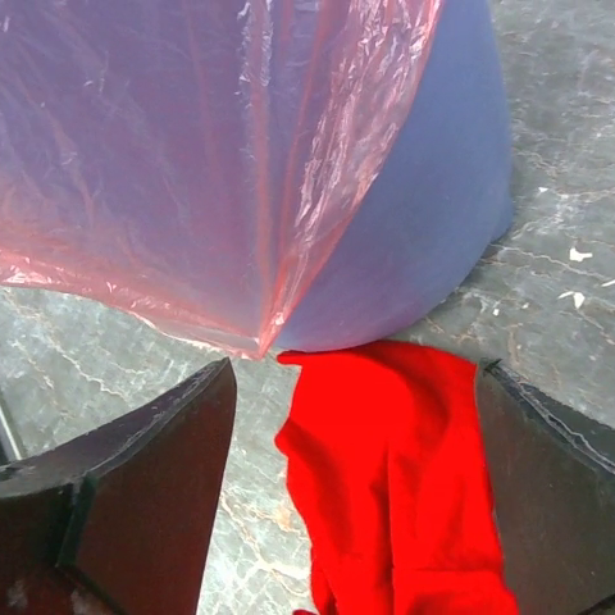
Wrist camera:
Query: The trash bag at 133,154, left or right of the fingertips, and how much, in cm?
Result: Close to 4.5cm left.
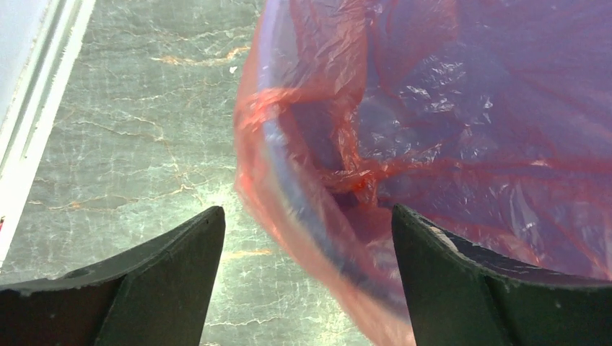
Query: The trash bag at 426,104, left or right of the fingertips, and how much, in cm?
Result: Close to 13.1cm right.
